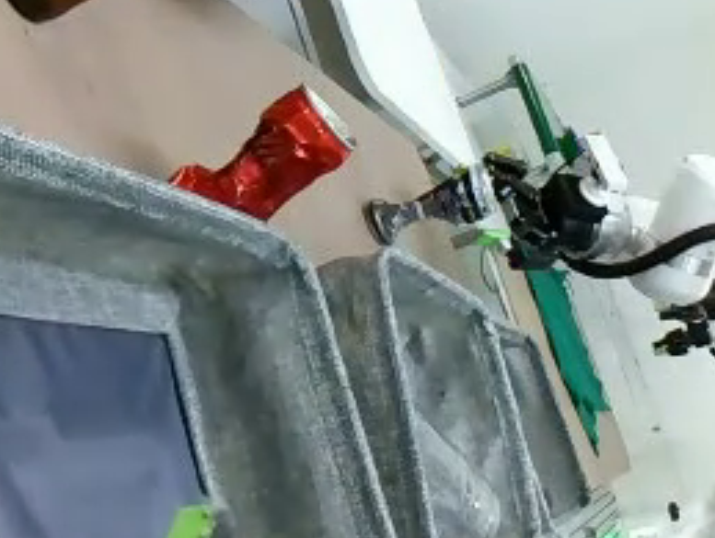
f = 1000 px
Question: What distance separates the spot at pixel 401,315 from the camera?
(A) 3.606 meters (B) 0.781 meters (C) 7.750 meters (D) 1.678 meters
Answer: B

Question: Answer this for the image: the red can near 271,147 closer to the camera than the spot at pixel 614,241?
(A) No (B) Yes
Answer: B

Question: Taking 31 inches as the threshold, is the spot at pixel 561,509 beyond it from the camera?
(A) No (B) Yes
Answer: B

